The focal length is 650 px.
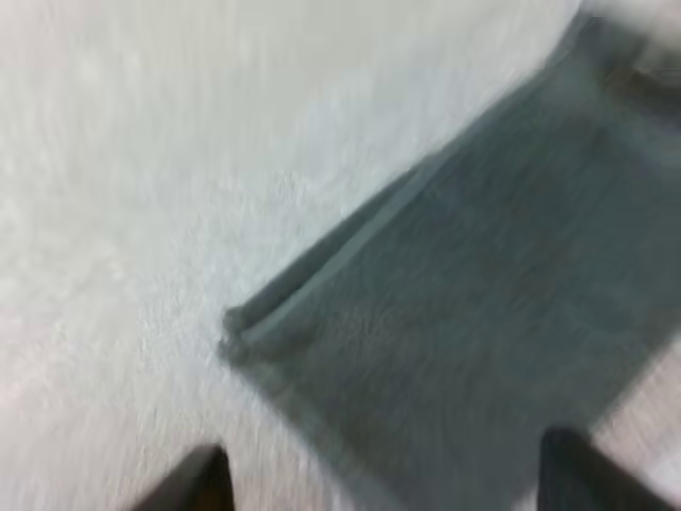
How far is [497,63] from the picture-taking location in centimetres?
33.8

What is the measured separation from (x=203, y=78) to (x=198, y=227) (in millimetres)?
81

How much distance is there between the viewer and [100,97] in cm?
32.5

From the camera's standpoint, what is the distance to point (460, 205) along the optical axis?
1.016ft

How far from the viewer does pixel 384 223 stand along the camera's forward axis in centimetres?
30.7

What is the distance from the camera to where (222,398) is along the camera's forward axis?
27.9 cm

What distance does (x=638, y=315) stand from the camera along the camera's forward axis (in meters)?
0.294

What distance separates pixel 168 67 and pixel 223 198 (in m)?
0.079

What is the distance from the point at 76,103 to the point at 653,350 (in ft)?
0.974

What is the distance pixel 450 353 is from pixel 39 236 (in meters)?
0.195

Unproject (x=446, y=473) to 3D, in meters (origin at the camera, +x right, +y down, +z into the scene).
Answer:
(0.038, 0.086, 0.271)

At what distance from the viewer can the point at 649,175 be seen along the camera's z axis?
31.6 centimetres

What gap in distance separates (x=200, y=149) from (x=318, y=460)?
0.516 ft

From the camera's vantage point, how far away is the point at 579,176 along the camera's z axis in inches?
12.39

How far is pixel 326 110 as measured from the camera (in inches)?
12.84

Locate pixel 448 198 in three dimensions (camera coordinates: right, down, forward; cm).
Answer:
(4.5, -3.3, 31.1)

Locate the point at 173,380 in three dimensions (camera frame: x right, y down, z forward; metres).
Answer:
(-0.078, 0.049, 0.281)

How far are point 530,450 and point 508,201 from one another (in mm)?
114
